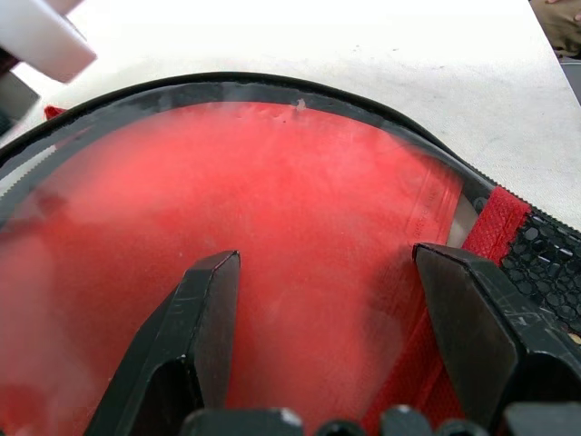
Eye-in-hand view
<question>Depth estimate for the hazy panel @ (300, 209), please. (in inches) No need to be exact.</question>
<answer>Approximately 5 inches.</answer>
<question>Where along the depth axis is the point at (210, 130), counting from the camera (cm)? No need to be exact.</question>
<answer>It's roughly 14 centimeters from the lens.</answer>
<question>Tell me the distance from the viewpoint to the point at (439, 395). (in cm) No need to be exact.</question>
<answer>9 centimeters or so.</answer>
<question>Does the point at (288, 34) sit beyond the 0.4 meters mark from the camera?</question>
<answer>No</answer>
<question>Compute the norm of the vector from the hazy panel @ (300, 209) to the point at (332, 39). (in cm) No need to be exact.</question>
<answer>That's roughly 13 centimeters.</answer>
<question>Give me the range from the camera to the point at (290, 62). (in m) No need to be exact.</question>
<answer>Its depth is about 0.19 meters.</answer>
